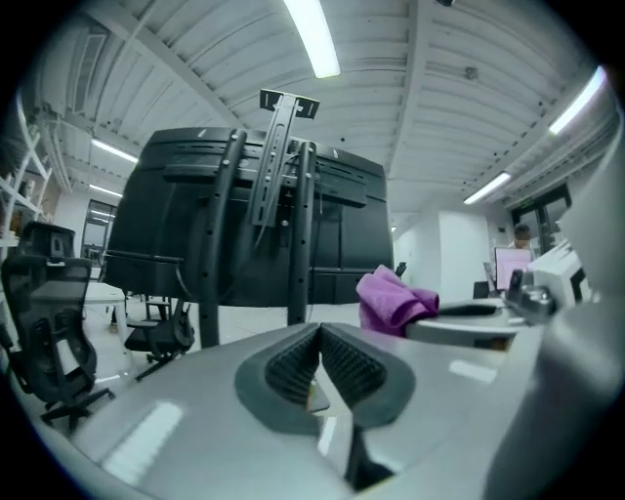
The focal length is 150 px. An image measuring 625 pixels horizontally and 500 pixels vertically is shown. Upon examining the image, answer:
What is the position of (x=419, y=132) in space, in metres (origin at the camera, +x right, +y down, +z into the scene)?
(1.404, -1.581, 1.431)

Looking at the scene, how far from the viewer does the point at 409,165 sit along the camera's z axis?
2154 millimetres

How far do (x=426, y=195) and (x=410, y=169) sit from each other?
4.222 feet

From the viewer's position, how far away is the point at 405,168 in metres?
2.262

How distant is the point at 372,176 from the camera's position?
2.139ft

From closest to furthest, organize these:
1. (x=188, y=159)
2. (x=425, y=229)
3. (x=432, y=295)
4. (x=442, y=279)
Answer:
(x=432, y=295) < (x=188, y=159) < (x=442, y=279) < (x=425, y=229)

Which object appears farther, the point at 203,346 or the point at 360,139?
the point at 360,139

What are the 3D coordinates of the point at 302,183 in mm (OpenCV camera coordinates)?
(-35, -175, 371)

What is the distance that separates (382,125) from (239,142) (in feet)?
6.748

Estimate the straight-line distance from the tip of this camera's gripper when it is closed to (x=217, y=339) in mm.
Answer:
323

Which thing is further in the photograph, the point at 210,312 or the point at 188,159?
the point at 188,159

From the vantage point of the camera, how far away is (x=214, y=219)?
293 mm

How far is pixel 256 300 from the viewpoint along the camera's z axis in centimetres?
38.5

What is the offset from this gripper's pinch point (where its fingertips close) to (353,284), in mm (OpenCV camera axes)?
(118, 67, 369)

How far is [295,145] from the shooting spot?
502 millimetres

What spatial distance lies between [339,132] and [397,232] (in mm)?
3984

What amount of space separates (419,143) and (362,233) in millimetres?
2261

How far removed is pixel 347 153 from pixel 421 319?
0.763m

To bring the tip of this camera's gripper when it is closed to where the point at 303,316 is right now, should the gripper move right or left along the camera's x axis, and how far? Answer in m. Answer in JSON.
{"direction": "left", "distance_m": 0.037}

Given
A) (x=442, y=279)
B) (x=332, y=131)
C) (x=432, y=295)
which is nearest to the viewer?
(x=432, y=295)

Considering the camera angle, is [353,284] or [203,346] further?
[353,284]

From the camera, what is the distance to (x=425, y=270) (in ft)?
11.180

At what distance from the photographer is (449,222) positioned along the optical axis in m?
2.827

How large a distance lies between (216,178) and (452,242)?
4.319 meters

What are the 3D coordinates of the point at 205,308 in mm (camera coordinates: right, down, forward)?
(-240, 130, 267)

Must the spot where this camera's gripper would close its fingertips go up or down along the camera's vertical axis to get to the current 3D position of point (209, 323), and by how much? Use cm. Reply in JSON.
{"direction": "down", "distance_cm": 11.3}

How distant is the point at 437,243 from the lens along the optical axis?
9.828ft
